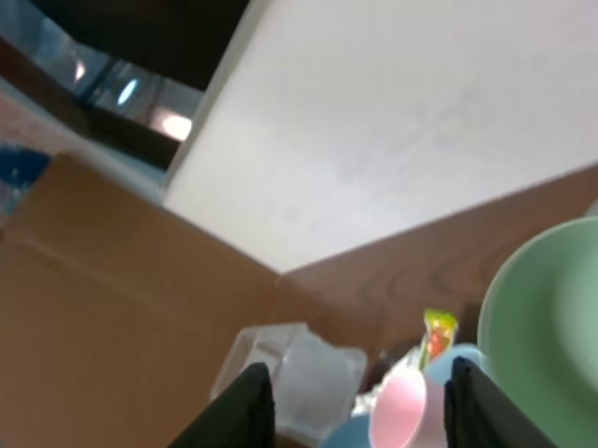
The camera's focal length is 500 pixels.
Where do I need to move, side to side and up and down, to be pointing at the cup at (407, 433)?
44 mm right / 248 mm down
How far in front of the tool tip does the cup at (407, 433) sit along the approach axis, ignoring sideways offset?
217 mm
